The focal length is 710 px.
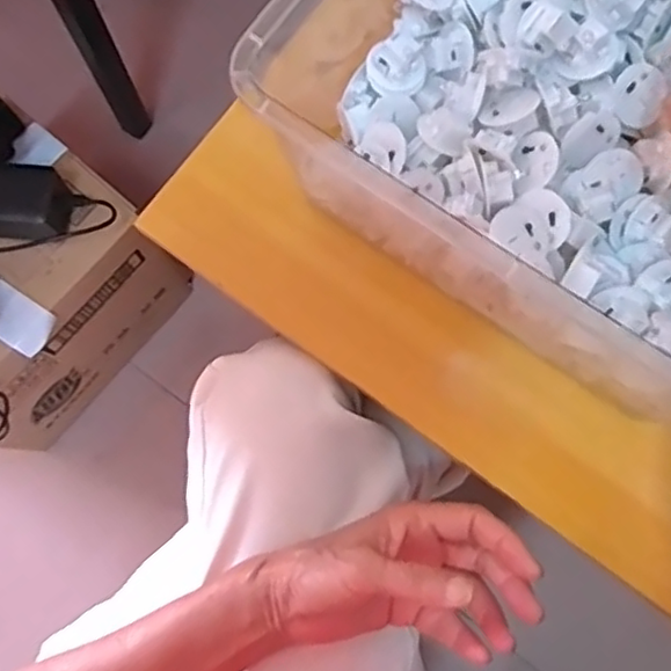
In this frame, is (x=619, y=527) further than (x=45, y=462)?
No

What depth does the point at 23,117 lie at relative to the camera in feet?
2.166

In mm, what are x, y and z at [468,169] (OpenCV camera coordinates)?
(69, -86, 366)

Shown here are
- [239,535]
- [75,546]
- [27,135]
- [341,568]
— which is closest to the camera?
[341,568]

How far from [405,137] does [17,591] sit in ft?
2.739

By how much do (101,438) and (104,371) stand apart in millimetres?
123

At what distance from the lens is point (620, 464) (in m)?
0.419

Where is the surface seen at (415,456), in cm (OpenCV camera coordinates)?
(5.4, 8.1, 48.0)

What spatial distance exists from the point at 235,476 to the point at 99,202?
1.152 ft

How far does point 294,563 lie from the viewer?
0.373 m

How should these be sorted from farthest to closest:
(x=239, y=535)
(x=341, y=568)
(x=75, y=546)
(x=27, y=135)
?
(x=75, y=546)
(x=27, y=135)
(x=239, y=535)
(x=341, y=568)

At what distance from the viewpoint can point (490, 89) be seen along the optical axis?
0.382 m

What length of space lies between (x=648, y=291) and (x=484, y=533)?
152mm

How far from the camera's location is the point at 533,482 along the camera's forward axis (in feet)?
1.406

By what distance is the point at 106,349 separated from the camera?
2.749 ft

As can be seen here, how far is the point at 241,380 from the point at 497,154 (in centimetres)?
19.9

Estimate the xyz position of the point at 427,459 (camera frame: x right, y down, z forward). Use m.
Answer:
(0.062, 0.084, 0.487)

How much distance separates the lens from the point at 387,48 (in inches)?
15.19

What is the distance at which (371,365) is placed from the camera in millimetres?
441

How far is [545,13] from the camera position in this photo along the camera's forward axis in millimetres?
364

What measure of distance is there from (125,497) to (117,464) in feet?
0.154

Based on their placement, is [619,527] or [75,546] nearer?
[619,527]

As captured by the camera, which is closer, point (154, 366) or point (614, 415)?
point (614, 415)
